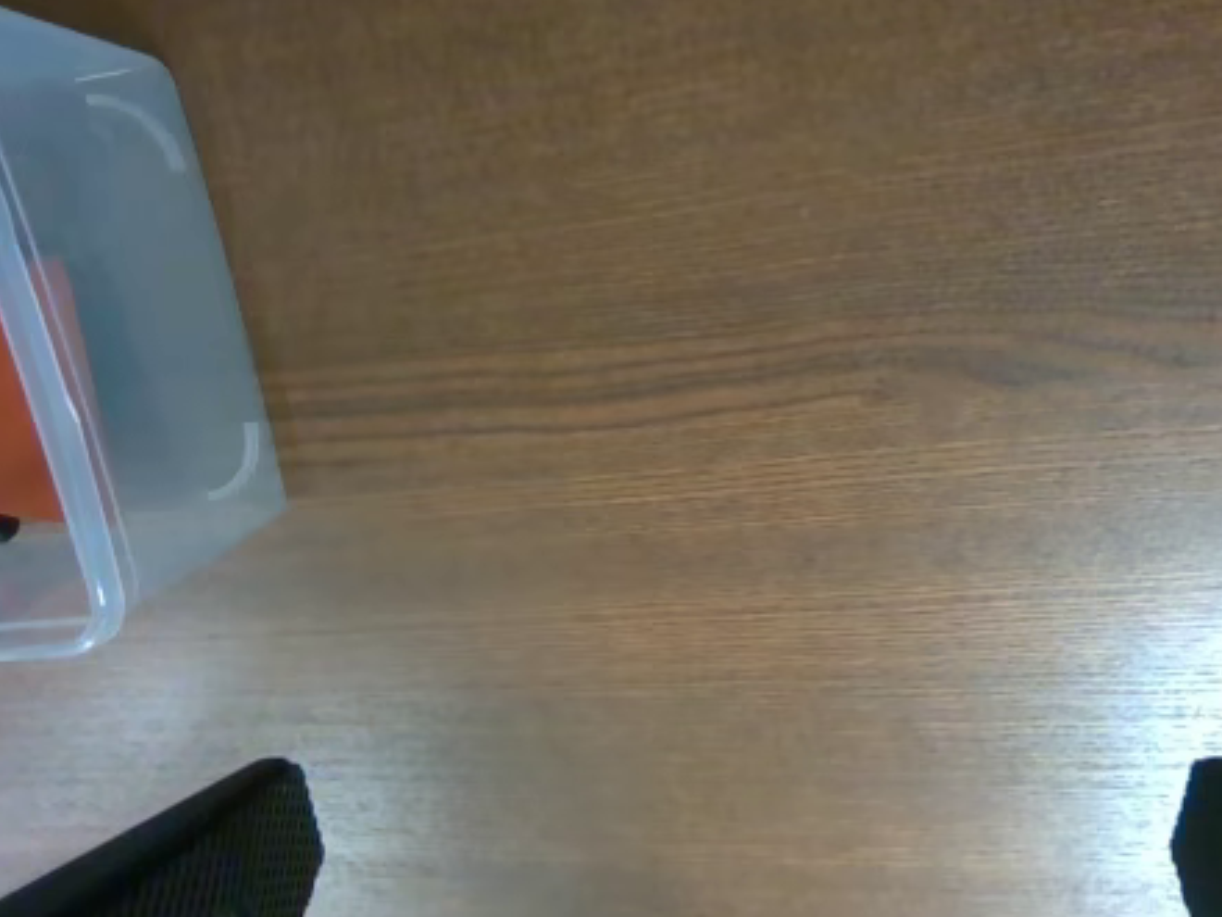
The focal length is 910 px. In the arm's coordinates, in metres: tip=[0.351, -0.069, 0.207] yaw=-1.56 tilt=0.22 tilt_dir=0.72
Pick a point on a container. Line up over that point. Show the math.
Container: at (23, 143)
Where the gripper would land: (830, 413)
Offset right in the image ≈ -0.212 m
Offset up in the image ≈ 0.081 m
Image right, in the arm's axes = (cos(yaw), sin(yaw)) = (cos(-1.56), sin(-1.56)) = (0.011, -1.000)
Image up, in the arm's axes = (-sin(yaw), cos(yaw)) = (1.000, 0.011)
Move = offset right * image right + offset up * image up = -0.212 * (0.011, -1.000) + 0.081 * (1.000, 0.011) = (0.079, 0.213) m
Goal = tip + move = (0.351, -0.069) + (0.079, 0.213) = (0.430, 0.144) m
Distance to move = sqrt(0.079^2 + 0.213^2) = 0.227 m
Already lined up (within 0.02 m)? 0.227 >= 0.02, so no
